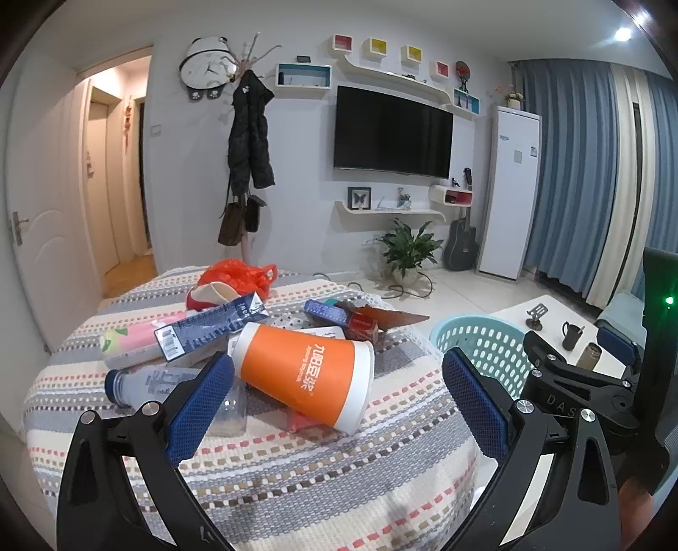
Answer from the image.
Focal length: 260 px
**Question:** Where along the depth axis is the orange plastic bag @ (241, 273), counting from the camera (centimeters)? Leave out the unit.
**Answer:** 38.2

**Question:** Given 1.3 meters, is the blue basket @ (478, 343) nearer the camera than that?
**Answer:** yes

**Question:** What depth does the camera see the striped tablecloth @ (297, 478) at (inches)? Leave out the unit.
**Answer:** 6.6

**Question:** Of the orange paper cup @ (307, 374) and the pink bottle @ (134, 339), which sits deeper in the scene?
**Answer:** pink bottle

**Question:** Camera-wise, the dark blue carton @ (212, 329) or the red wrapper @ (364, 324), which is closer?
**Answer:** dark blue carton

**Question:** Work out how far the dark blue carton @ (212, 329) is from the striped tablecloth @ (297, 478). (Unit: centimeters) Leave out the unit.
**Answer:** 17.1

